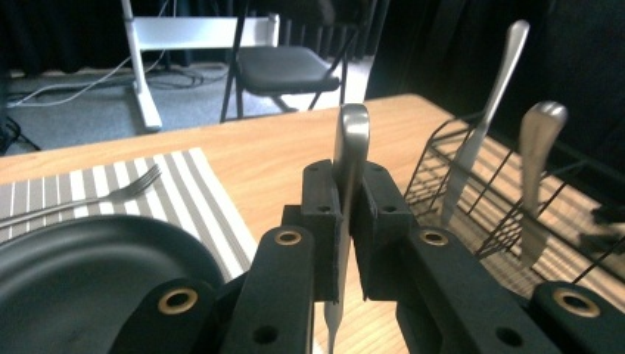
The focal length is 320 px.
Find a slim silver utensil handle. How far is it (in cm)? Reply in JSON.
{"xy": [513, 47], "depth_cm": 32.2}
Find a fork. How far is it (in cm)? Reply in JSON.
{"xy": [133, 189], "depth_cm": 36.2}
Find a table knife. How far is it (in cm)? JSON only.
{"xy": [354, 158], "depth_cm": 8.5}
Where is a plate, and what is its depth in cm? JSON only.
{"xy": [83, 267], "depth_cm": 26.9}
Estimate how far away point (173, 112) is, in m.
1.643
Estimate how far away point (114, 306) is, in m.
0.254
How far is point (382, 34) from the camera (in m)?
1.440
